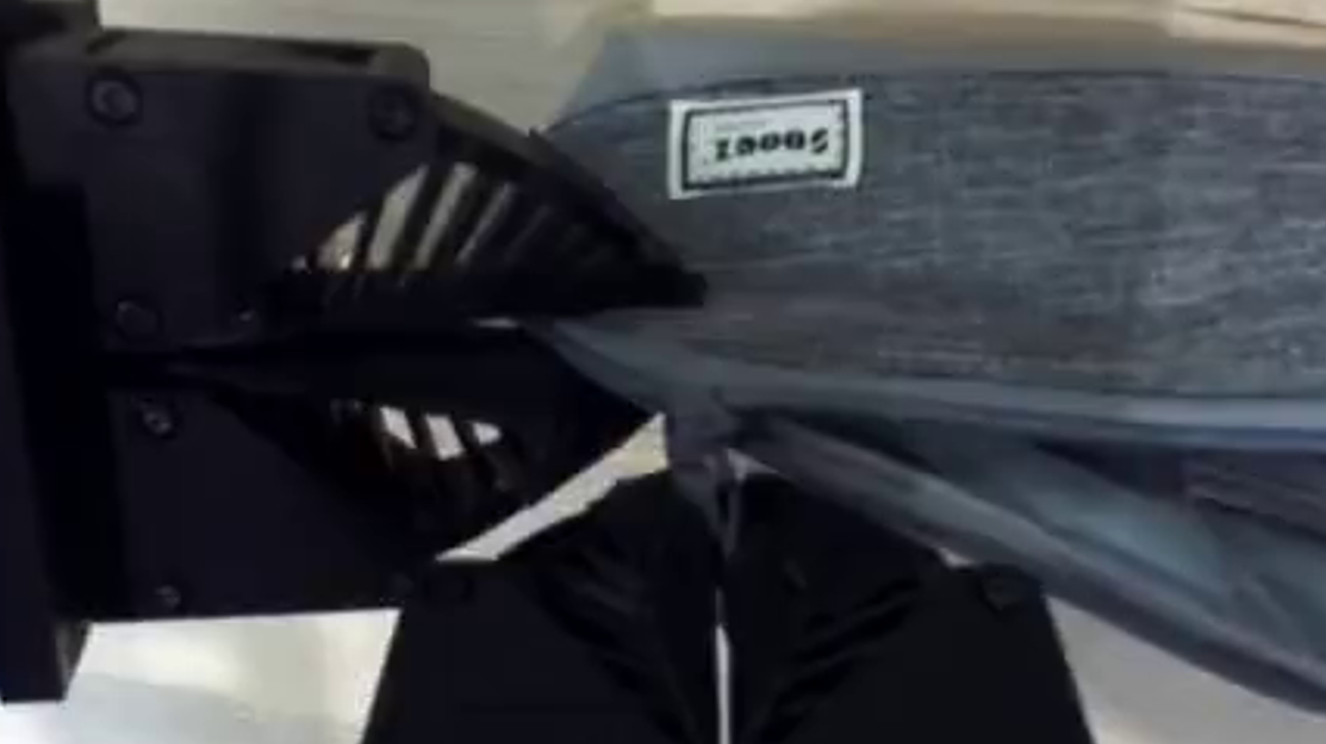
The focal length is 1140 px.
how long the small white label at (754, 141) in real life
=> I'd guess 0.036 metres.
